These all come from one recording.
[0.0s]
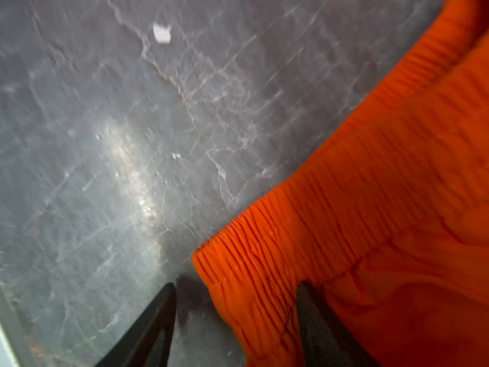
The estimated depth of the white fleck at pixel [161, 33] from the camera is 9.0 cm.
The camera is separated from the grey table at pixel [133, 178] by 9.3 cm.
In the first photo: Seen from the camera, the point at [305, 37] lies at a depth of 9.7 cm.
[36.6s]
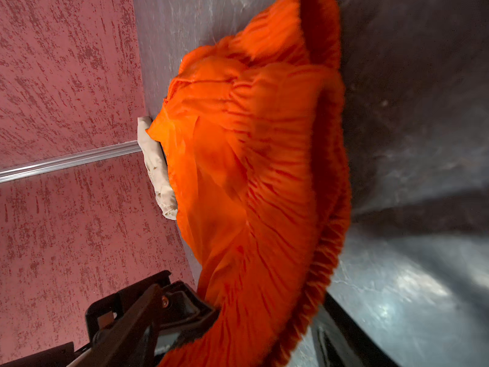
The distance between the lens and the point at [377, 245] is 9.7 cm.
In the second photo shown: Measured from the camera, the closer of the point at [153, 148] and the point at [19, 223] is the point at [153, 148].
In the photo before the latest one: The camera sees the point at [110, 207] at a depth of 9.3 cm.
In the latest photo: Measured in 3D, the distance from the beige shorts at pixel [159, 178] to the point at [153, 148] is 8.7 cm.
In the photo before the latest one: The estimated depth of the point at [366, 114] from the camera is 10.1 cm.
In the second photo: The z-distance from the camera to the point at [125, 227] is 79.8 cm.
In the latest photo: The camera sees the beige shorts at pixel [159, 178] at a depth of 62.5 cm.
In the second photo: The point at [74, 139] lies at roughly 72.1 cm from the camera.
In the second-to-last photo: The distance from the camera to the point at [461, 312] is 9.2 cm.
